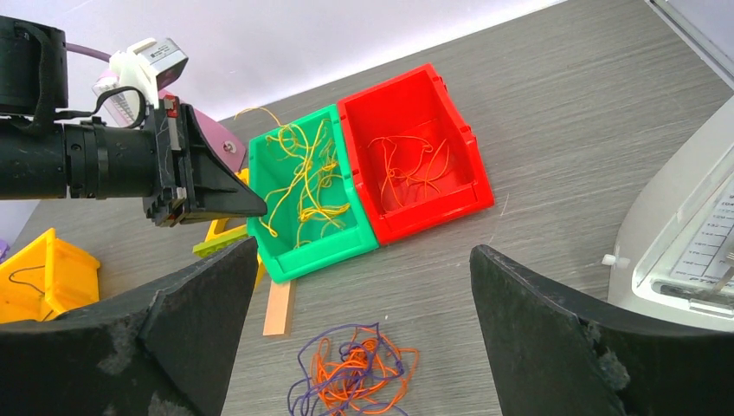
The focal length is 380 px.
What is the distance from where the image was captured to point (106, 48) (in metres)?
0.589

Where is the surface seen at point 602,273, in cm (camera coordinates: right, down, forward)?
(19.9, 5.5, 31.6)

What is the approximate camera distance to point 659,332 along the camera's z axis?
0.197 feet

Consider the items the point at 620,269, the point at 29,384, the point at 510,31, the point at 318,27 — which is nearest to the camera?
the point at 29,384

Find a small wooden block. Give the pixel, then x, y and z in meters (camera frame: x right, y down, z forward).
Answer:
(280, 307), at (-0.095, 0.104, 0.397)

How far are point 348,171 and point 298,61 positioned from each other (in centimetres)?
32.8

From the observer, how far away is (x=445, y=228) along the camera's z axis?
15.50 inches

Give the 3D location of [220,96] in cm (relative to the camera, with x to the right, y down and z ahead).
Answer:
(-26.6, -20.1, 66.6)

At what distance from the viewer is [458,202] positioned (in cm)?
36.4

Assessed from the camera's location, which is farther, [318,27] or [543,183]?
[318,27]

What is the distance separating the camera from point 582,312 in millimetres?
79

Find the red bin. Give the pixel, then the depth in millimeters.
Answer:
(437, 212), 368 millimeters

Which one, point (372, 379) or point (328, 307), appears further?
point (328, 307)

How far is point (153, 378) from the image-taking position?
80 millimetres

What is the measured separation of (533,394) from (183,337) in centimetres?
8.9

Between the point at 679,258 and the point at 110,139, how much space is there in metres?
0.394

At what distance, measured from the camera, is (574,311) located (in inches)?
3.16

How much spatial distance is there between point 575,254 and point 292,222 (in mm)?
311

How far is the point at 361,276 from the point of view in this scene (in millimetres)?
397
